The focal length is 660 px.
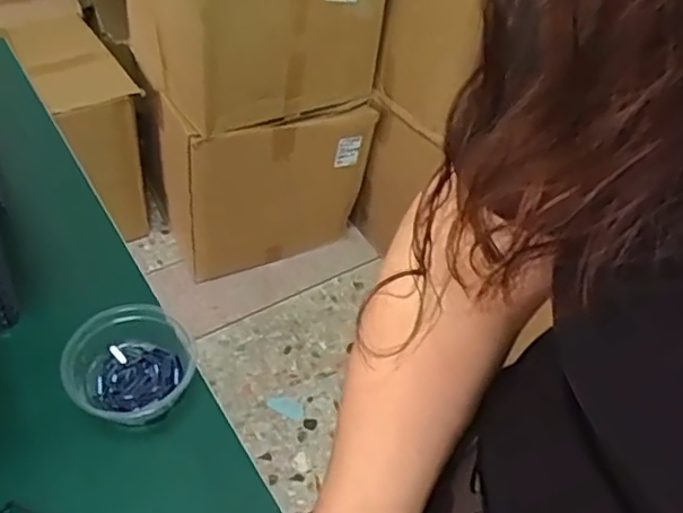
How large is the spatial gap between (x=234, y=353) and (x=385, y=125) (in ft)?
2.155

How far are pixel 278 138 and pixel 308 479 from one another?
2.384 feet

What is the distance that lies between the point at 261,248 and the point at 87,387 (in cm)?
115.9

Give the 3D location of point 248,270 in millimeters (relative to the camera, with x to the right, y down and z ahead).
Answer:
(-247, 38, 1758)

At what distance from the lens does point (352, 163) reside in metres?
1.637

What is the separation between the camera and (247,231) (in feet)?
5.310

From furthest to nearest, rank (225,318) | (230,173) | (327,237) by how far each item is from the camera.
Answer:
1. (327,237)
2. (225,318)
3. (230,173)

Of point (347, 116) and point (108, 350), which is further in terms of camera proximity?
point (347, 116)

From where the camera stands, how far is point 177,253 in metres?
1.762

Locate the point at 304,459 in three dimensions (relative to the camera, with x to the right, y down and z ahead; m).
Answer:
(-0.079, 0.425, 1.390)

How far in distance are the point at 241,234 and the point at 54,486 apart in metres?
1.053

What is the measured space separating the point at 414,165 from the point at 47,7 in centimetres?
105.8

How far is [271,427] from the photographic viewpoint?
4.676 ft

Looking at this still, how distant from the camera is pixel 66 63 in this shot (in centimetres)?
157.9

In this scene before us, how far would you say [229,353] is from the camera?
1553mm

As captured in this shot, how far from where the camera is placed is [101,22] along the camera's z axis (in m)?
1.682

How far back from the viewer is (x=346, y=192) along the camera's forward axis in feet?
5.573

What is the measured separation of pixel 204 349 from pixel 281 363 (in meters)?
0.183

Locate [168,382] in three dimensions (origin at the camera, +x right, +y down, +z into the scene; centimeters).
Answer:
(-15.4, 11.2, 58.6)

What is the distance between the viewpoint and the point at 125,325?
595 mm

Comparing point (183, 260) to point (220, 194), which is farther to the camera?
point (183, 260)

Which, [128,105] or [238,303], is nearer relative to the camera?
[128,105]

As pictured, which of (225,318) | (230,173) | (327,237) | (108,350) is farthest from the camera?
(327,237)
